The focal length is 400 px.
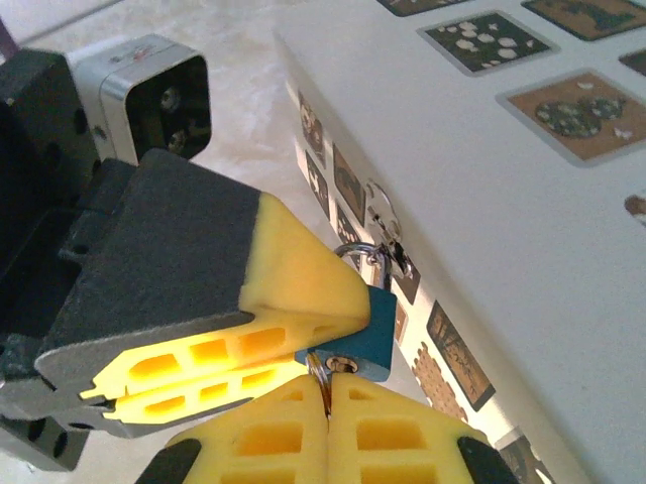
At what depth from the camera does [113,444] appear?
17.4cm

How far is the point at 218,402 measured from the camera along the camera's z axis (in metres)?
0.106

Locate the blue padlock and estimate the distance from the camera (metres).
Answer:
(370, 331), 0.104 metres

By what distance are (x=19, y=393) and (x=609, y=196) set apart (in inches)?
5.81

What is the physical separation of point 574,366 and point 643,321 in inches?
0.81

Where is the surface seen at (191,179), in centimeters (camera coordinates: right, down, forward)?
(-3.3, -1.6, 9.8)

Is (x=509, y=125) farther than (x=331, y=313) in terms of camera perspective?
Yes

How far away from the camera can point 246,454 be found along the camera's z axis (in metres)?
0.067

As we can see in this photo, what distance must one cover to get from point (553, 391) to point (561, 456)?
0.044 ft

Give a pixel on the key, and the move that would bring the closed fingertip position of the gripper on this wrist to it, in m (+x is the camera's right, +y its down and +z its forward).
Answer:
[324, 383], offset (0.000, -0.006, -0.009)

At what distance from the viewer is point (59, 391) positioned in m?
0.077

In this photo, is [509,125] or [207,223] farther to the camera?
[509,125]

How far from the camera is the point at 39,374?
0.072 meters

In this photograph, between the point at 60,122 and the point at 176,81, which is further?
the point at 176,81

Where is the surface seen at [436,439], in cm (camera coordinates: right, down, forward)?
(1.8, 3.1, 6.4)

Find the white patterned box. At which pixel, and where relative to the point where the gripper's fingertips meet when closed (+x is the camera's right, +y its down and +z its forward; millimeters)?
[485,171], offset (48, -58, 27)

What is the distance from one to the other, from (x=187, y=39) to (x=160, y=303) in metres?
0.385

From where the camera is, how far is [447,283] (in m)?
0.107

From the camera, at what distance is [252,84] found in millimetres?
321

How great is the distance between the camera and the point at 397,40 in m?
0.164
